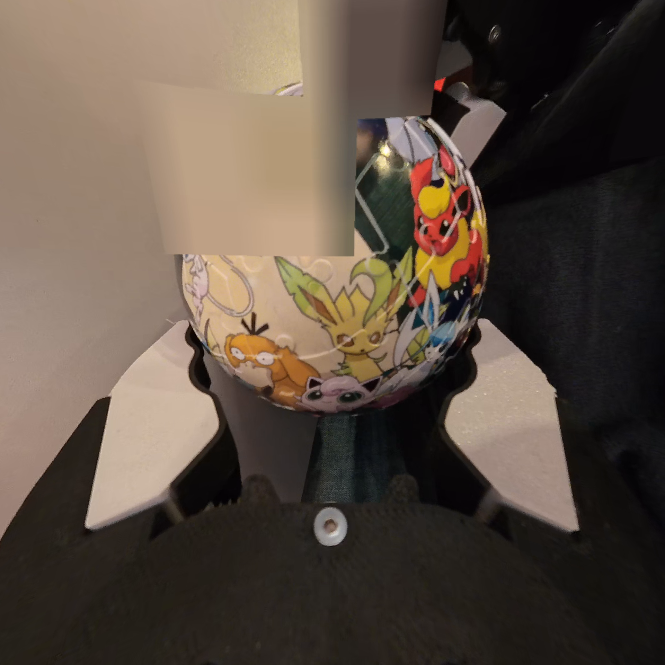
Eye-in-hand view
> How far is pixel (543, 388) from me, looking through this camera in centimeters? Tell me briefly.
Pixel (543, 388) is at a depth of 8.2cm.
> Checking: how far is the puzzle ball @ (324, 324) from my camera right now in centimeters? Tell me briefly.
The distance from the camera to the puzzle ball @ (324, 324) is 7.0cm.
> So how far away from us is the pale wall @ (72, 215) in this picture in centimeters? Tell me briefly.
From the lens, the pale wall @ (72, 215) is about 14.4cm away.
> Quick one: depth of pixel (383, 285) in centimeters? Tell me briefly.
Pixel (383, 285) is at a depth of 6.8cm.
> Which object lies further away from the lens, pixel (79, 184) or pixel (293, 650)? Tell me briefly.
Of pixel (79, 184) and pixel (293, 650), the more remote from the camera is pixel (79, 184).
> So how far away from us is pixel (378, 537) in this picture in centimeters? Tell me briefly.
In this image, the depth of pixel (378, 537) is roughly 4.7cm.
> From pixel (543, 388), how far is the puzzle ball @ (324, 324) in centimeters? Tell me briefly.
Straight-line distance, pixel (543, 388) to the puzzle ball @ (324, 324): 6.7cm.
